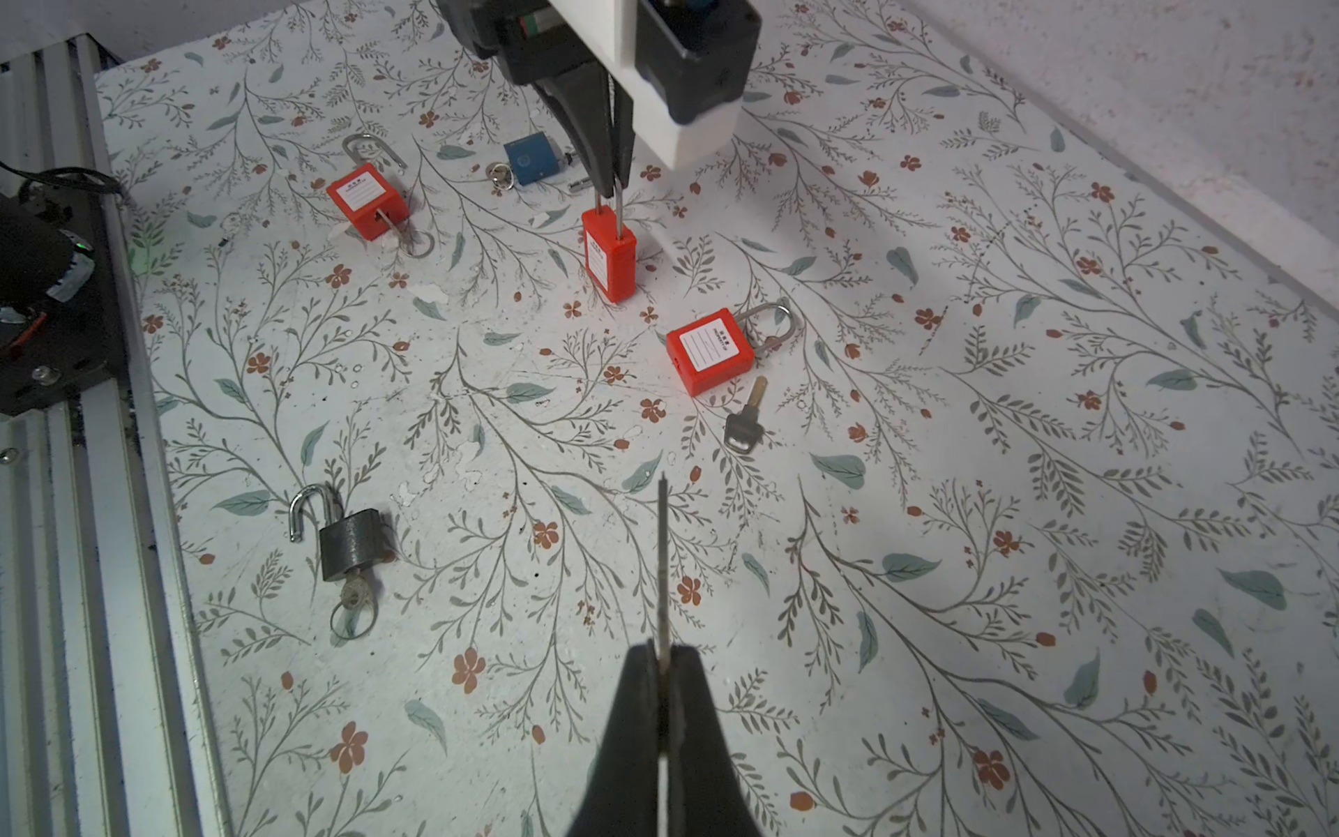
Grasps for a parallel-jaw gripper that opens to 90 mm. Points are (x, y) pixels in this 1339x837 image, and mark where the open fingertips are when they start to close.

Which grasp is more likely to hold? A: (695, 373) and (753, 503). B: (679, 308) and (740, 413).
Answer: B

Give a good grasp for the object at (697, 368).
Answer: [[661, 379], [753, 339]]

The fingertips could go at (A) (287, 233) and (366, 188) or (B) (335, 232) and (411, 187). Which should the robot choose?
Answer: B

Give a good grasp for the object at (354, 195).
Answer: [[340, 232], [409, 189]]

